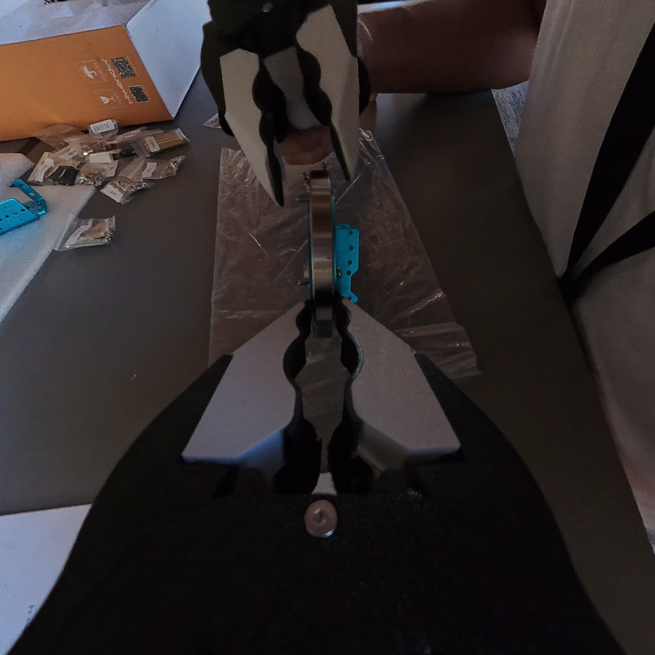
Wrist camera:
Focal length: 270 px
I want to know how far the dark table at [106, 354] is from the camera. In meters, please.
0.204
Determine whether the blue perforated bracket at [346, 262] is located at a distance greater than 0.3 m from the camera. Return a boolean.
False
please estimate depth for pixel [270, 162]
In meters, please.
0.151
